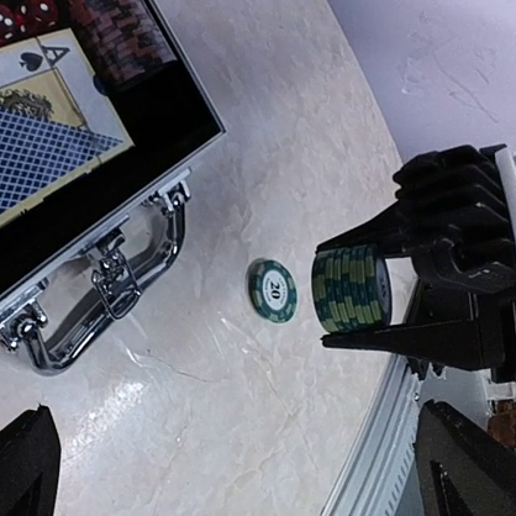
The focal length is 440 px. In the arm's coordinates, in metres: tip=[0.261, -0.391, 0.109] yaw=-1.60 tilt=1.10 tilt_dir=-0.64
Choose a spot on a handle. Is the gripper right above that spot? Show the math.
Handle: pixel (120, 280)
Going straight down, the gripper lands at: (48, 406)
Error right in the picture: about 0.021 m
Error up in the picture: about 0.056 m
Picture right, in the arm's axes = (cos(yaw), sin(yaw)) = (cos(-1.60), sin(-1.60)) = (-0.029, -1.000)
Picture up, in the arm's axes = (-sin(yaw), cos(yaw)) = (1.000, -0.029)
Move = error right * picture right + error up * picture up = 0.021 * (-0.029, -1.000) + 0.056 * (1.000, -0.029) = (0.055, -0.023) m
Target = tip + move = (0.261, -0.391) + (0.055, -0.023) = (0.316, -0.414) m
Distance to move = sqrt(0.055^2 + (-0.023)^2) = 0.060 m
Lined up (within 0.02 m)? 0.060 >= 0.02, so no
